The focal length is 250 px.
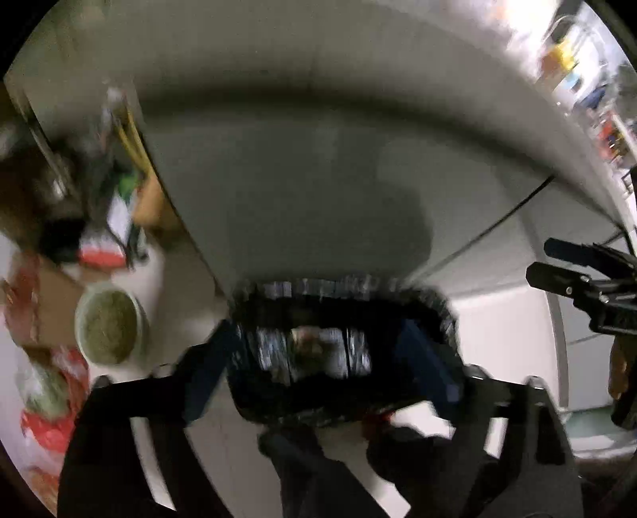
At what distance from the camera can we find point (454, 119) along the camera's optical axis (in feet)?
0.337

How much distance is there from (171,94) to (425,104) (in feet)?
0.391

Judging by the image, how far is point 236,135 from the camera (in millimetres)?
108

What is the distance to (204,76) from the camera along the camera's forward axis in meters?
0.071

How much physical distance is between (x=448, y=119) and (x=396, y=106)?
0.032 metres

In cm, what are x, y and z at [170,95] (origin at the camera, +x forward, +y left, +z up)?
(7.5, 6.6, 7.2)

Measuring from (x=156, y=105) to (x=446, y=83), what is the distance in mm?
133

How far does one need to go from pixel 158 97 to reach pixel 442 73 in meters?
0.126

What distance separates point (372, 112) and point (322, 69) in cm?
3.6

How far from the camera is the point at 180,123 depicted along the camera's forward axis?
0.091m

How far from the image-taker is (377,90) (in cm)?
8.8

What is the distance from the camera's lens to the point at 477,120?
0.100m

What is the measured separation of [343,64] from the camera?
0.245 feet

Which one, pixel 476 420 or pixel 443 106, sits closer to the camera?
pixel 476 420

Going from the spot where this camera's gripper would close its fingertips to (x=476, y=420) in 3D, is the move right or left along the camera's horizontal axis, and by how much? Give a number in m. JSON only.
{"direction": "right", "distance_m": 0.050}

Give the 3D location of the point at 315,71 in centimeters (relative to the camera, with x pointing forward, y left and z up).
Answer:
(7.8, 0.2, 7.6)

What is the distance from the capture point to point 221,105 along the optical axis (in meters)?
0.088

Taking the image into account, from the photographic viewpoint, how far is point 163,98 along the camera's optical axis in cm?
7.4

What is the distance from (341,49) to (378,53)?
0.048 ft

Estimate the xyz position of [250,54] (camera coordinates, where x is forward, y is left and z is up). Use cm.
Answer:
(6.5, 2.6, 7.7)

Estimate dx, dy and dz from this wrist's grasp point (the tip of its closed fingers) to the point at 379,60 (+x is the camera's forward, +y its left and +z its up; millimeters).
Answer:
(-58, -24, 114)

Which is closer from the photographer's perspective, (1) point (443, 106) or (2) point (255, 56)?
(2) point (255, 56)

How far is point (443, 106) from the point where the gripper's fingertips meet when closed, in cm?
13.3
